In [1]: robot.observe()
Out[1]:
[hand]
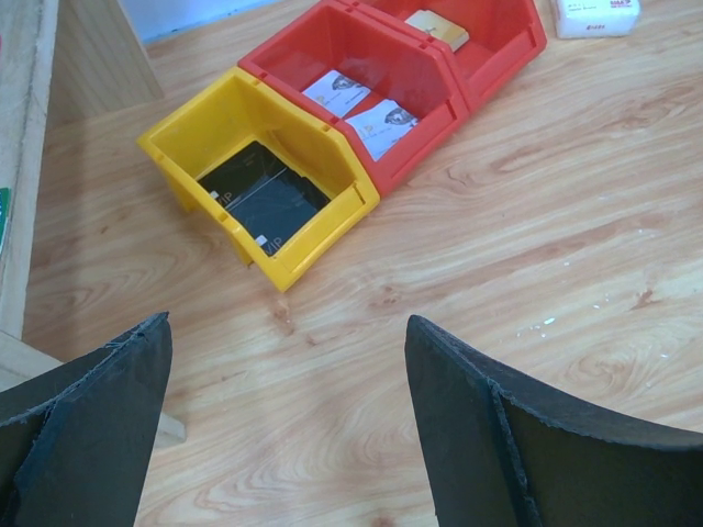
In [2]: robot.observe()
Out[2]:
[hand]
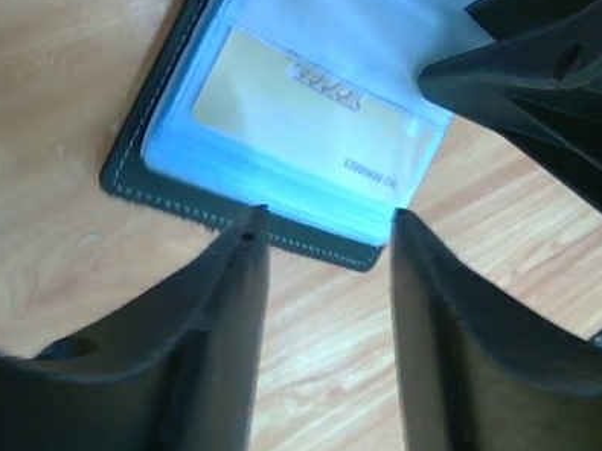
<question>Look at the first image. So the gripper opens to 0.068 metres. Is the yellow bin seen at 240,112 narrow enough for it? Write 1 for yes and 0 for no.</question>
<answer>0</answer>
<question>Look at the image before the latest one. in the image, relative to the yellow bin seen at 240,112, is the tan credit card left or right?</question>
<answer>Right</answer>
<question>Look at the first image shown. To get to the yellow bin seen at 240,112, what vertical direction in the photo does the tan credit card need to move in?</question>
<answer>Down</answer>
